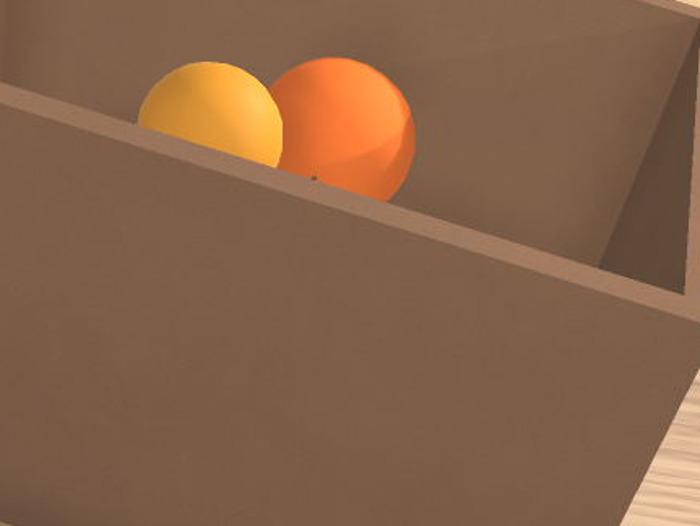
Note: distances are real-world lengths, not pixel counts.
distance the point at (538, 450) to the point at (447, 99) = 26.0 centimeters.
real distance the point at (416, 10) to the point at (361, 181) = 10.7 centimeters.
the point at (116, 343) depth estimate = 52.1 centimeters.
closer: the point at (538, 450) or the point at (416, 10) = The point at (538, 450).
